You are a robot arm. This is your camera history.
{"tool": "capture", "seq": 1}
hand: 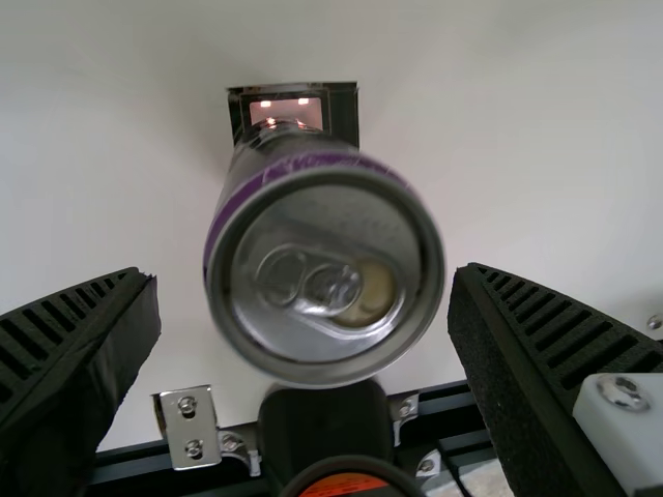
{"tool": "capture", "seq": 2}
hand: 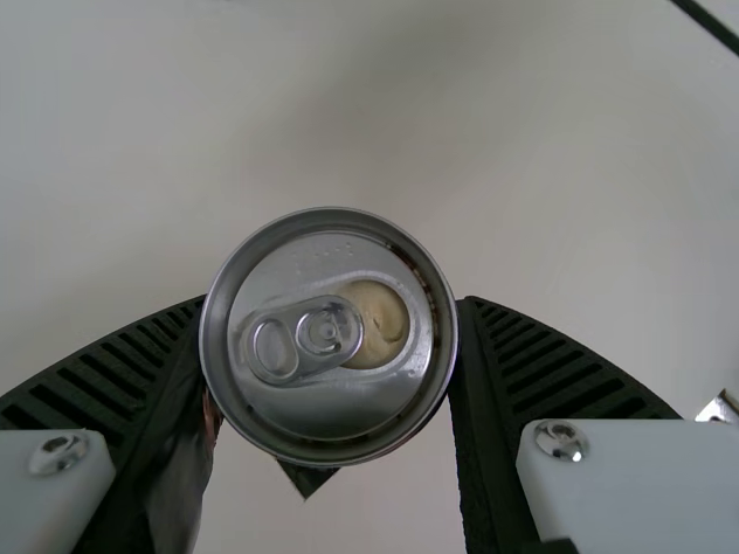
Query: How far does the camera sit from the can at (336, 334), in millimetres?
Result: 97 mm.
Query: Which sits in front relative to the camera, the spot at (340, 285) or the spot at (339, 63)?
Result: The spot at (340, 285).
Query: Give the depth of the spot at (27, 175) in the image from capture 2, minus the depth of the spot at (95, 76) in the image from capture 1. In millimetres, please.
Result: 93 mm.
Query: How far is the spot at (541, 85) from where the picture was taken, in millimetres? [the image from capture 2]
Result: 332 mm.
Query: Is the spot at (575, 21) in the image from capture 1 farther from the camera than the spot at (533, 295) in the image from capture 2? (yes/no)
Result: No.
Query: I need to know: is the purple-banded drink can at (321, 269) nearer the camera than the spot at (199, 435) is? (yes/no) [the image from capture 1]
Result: Yes.
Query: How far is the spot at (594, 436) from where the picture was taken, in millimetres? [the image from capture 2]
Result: 68 mm.
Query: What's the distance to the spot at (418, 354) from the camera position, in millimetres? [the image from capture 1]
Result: 296 mm.
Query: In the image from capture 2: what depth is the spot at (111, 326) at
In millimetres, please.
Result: 271 mm.
